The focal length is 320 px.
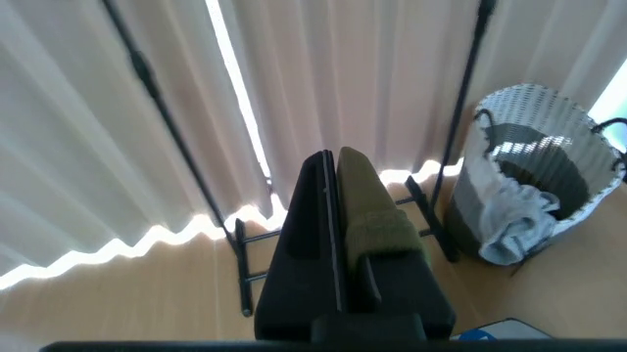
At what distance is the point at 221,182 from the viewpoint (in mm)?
1197

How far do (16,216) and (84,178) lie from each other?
12.04 inches

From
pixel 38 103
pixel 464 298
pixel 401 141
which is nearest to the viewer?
pixel 38 103

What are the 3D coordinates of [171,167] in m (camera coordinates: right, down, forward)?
(-0.471, -0.021, 1.113)

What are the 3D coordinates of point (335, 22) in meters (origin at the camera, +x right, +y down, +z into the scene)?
(0.070, -0.403, 0.857)

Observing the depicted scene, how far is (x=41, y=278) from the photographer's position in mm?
1292

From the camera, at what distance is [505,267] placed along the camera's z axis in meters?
1.100

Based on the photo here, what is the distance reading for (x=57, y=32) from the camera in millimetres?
701

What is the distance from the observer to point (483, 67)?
3.421ft

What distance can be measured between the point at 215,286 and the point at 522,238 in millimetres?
984

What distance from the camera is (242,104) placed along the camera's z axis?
939mm

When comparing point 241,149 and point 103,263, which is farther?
point 103,263

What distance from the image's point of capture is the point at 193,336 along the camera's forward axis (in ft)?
3.513

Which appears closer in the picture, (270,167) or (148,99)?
(148,99)

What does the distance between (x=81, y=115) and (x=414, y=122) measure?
1040mm

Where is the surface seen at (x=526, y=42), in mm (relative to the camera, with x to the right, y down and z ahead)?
(685, -413, 1013)

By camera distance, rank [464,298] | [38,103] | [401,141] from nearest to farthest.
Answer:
[38,103], [464,298], [401,141]

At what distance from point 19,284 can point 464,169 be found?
172.3cm

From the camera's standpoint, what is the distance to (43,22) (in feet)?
2.223

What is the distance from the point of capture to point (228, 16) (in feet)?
2.436

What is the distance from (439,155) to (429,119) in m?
0.239

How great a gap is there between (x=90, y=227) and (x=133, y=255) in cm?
19.7

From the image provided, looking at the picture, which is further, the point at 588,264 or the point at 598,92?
the point at 598,92
